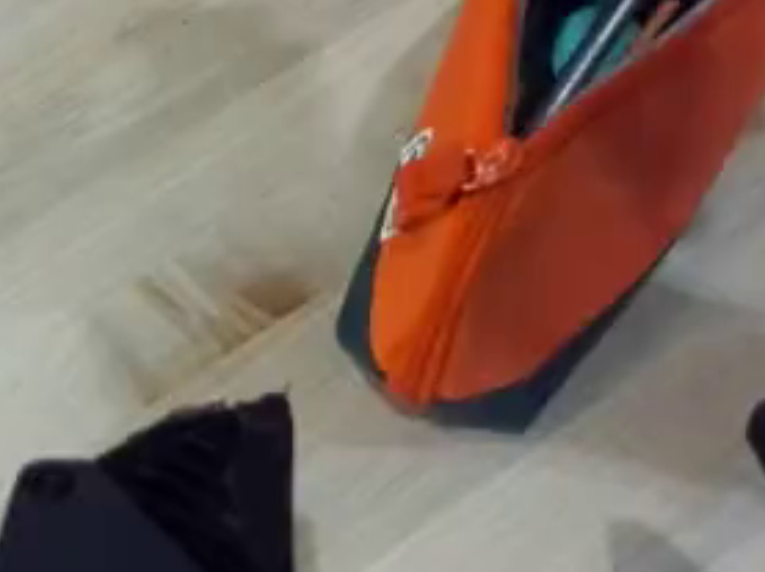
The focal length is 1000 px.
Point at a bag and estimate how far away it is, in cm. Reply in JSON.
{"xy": [595, 169], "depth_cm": 30.6}
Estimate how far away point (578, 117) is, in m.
0.289
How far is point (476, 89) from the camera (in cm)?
29.5
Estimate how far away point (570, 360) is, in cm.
34.8
